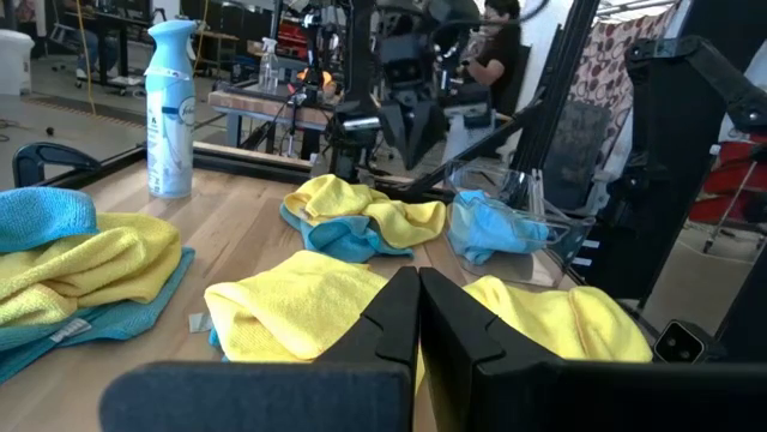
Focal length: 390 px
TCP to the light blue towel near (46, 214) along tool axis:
20.2 centimetres.
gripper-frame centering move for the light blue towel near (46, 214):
29.2 centimetres left, then 4.9 centimetres down.
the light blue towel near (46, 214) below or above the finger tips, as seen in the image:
Above.
